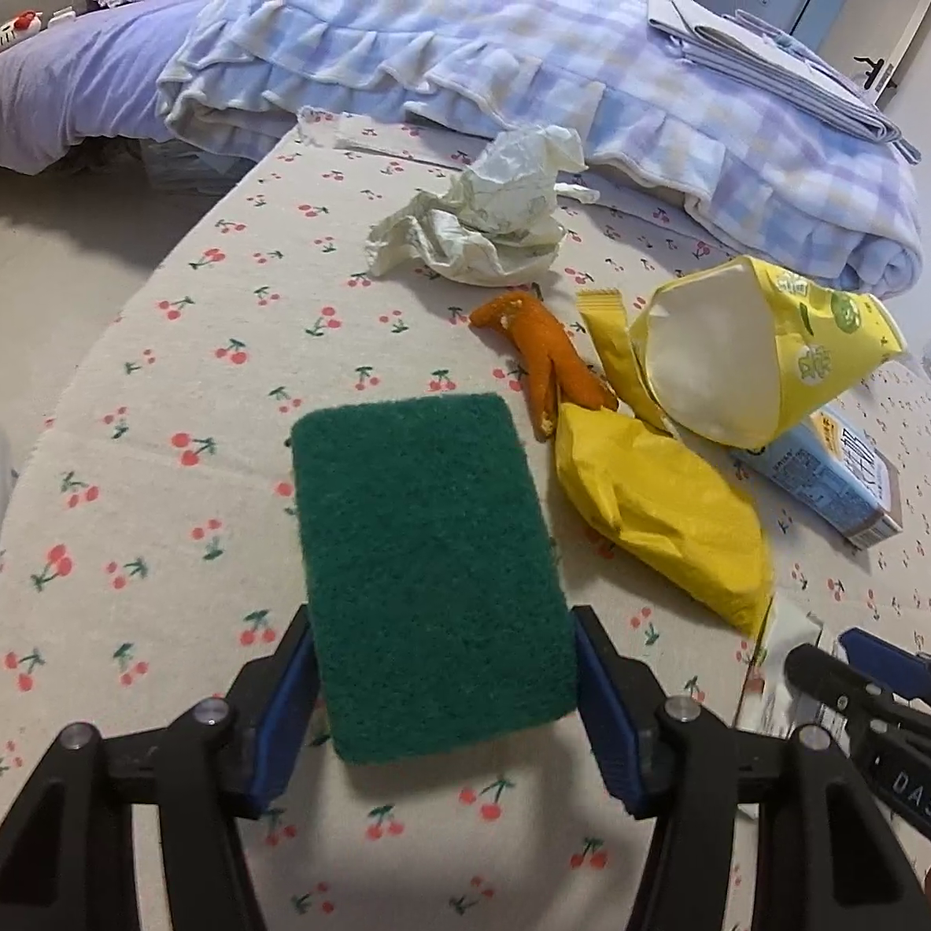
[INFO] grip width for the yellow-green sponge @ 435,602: 2.2 in
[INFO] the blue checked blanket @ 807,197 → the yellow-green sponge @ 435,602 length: 14.4 in
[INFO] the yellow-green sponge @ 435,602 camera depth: 4.1 in
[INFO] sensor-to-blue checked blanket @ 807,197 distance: 8.6 in
